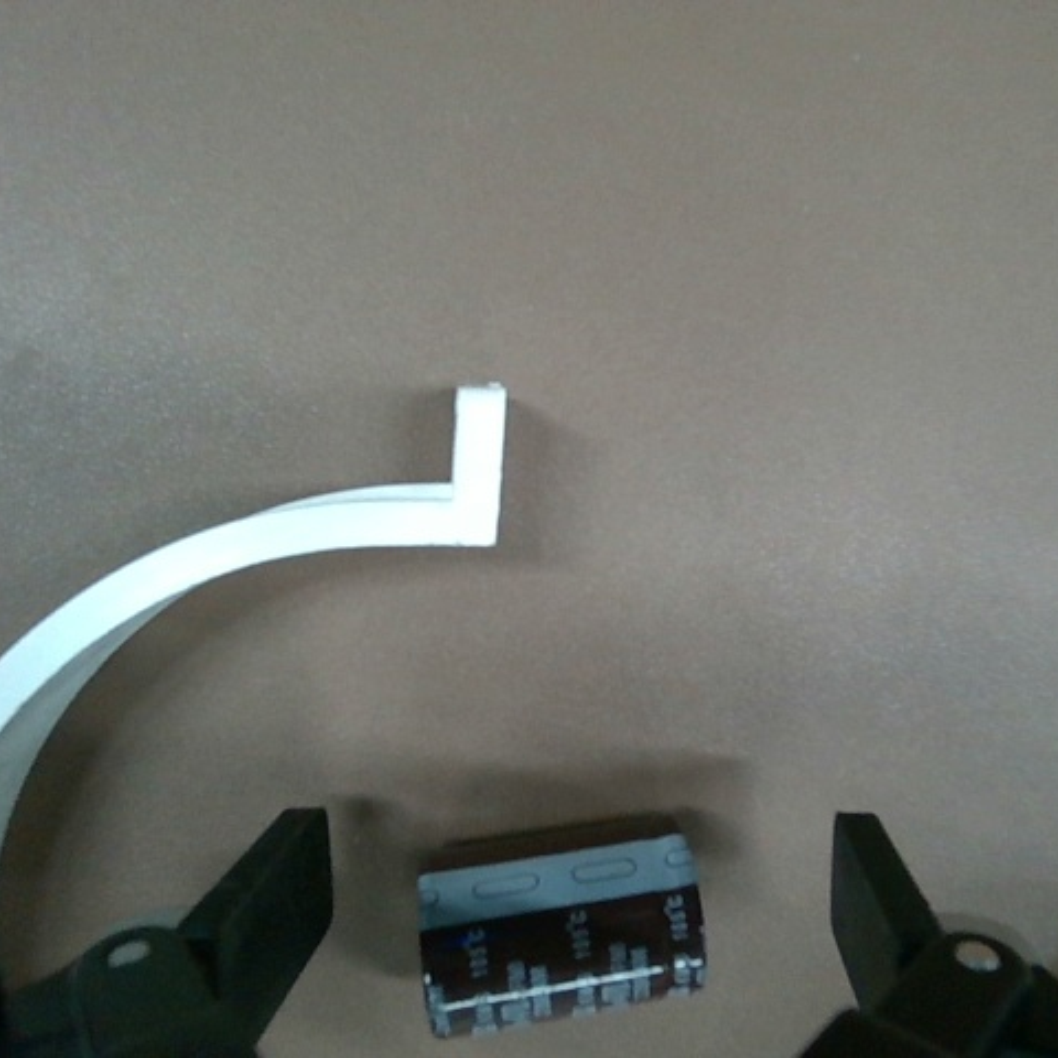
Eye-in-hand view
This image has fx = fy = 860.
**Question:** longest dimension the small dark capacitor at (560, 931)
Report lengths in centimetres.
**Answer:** 4.5 centimetres

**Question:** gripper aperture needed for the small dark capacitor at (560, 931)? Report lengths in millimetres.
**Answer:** 29 millimetres

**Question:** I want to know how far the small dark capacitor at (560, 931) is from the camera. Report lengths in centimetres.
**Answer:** 13.5 centimetres

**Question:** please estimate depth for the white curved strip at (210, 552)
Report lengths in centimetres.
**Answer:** 12.7 centimetres

